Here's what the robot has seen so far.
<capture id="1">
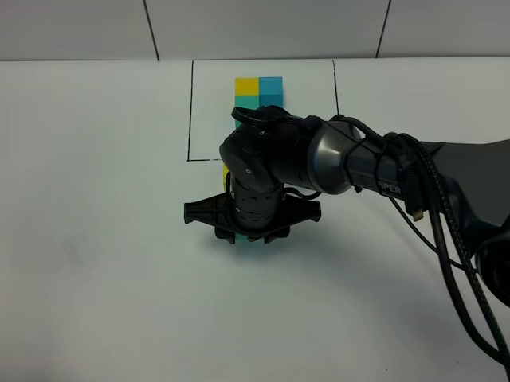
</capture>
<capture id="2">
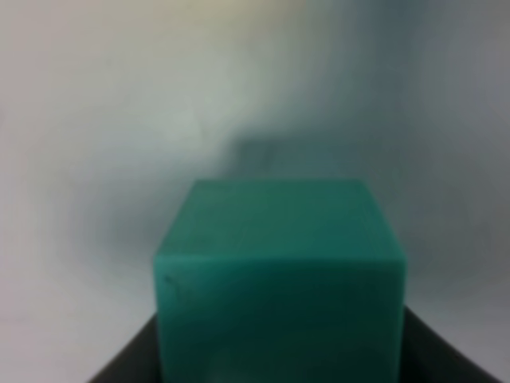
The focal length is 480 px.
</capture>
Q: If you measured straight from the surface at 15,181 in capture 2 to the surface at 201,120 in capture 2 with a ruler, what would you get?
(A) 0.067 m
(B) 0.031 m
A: A
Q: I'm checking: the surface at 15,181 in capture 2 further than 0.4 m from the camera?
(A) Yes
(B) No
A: B
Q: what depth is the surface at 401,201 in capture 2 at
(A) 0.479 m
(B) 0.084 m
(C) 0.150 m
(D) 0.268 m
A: C
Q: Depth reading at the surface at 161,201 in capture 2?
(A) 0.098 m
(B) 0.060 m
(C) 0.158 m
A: C
